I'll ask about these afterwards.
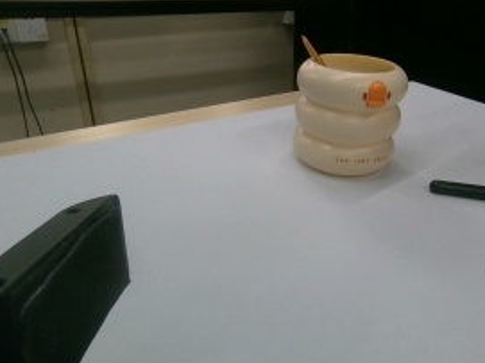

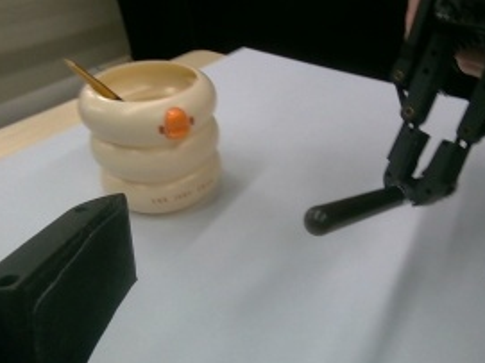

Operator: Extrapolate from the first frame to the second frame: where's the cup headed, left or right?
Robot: Left.
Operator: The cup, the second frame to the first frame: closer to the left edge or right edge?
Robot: Right edge.
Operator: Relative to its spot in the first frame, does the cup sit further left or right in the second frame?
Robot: Left.
